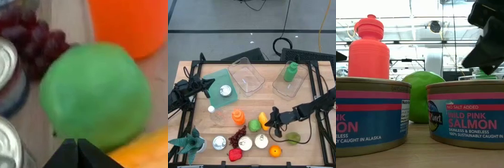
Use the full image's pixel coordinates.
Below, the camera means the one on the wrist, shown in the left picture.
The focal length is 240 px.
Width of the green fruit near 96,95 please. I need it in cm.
6.7 centimeters

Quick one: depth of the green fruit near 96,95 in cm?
14.6 centimeters

